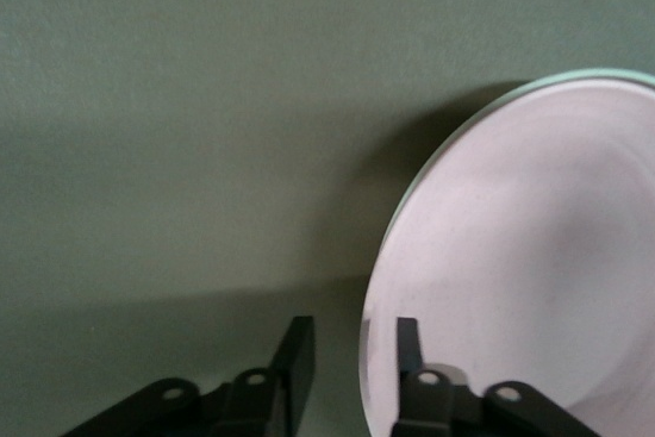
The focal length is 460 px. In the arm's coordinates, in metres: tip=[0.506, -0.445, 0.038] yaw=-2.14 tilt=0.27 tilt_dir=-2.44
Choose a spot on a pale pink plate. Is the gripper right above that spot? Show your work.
Pale pink plate: at (567, 254)
Going straight down, the gripper lands at: (353, 362)
Offset right in the picture ≈ 0.103 m
Offset up in the picture ≈ 0.023 m
Picture right, in the arm's axes = (cos(yaw), sin(yaw)) = (cos(-2.14), sin(-2.14)) = (-0.539, -0.842)
Picture up, in the arm's axes = (-sin(yaw), cos(yaw)) = (0.842, -0.539)
Move = offset right · picture right + offset up · picture up = 0.103 · (-0.539, -0.842) + 0.023 · (0.842, -0.539) = (-0.036, -0.099) m
New position = tip + move = (0.506, -0.445) + (-0.036, -0.099) = (0.470, -0.544) m
Distance to move = √((-0.036)² + (-0.099)²) = 0.105 m
Lined up (within 0.02 m)? 0.105 ≥ 0.02, so no
